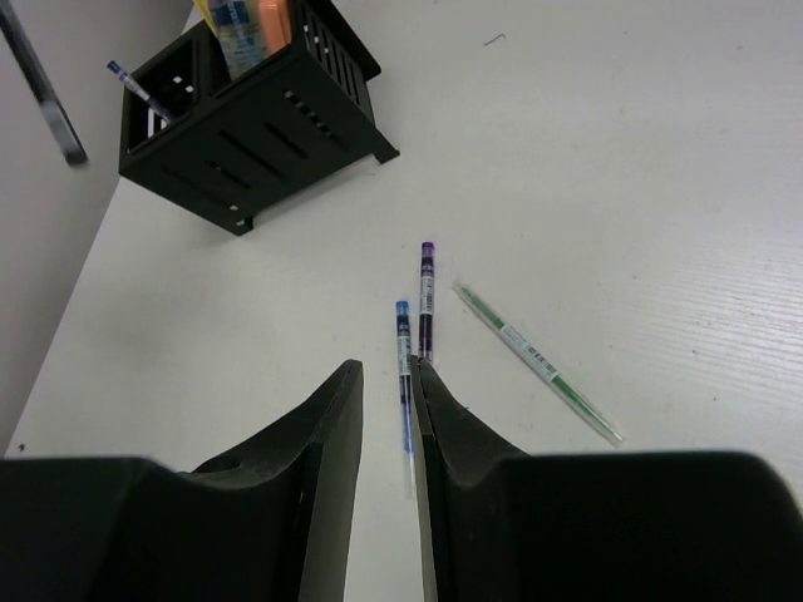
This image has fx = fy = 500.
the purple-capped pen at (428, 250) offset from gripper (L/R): right by 2.5 cm
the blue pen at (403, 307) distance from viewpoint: 38.3 cm
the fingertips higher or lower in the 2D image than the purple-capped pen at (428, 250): lower
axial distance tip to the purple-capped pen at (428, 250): 19.9 cm
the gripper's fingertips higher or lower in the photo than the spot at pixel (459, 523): higher
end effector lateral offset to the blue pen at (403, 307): right by 0.5 cm
